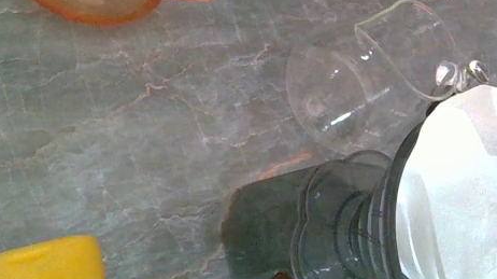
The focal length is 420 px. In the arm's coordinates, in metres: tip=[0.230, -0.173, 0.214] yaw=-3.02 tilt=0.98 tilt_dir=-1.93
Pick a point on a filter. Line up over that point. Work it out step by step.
Filter: pixel (480, 185)
Where the gripper would land: (117, 263)
Error right in the image ≈ 0.088 m
Error up in the image ≈ 0.027 m
Image right, in the arm's axes = (cos(yaw), sin(yaw)) = (cos(-3.02), sin(-3.02)) = (-0.993, -0.121)
Image up, in the arm's axes = (-sin(yaw), cos(yaw)) = (0.121, -0.993)
Move = error right × image right + error up × image up = 0.088 × (-0.993, -0.121) + 0.027 × (0.121, -0.993) = (-0.084, -0.037) m
Target = tip + move = (0.230, -0.173) + (-0.084, -0.037) = (0.146, -0.210) m
Length of the move = √((-0.084)² + (-0.037)²) = 0.092 m
Already lined up (within 0.02 m)? 0.092 ≥ 0.02, so no
